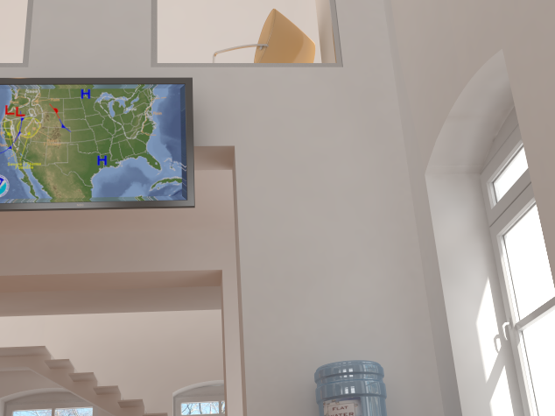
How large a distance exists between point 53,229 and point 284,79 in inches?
119

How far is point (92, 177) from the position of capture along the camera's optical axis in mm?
4692

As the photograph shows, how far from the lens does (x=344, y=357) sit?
14.8 ft

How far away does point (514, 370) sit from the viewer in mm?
4264

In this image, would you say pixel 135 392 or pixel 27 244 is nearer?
pixel 27 244

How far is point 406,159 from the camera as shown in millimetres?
5077

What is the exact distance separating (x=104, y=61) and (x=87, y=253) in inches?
99.3

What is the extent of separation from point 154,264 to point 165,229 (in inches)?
14.0

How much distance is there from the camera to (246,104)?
5.13 meters

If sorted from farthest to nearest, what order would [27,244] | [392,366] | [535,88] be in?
[27,244] > [392,366] > [535,88]

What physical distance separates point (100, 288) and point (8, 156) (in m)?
3.07

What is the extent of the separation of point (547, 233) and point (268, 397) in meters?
1.95

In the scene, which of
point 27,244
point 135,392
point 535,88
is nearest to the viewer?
point 535,88

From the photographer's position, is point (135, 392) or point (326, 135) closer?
point (326, 135)

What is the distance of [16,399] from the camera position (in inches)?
422

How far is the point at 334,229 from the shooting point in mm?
4829

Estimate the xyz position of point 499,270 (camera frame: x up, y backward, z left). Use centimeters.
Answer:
(-35, -442, -126)

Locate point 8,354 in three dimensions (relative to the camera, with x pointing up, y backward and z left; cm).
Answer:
(-184, -979, 340)

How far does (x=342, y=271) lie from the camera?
4.72m

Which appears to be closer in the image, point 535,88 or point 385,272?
point 535,88

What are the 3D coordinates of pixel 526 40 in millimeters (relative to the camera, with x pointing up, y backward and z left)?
(702, -3259, -1045)

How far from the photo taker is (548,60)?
10.1 feet

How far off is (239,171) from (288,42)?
1.07 meters
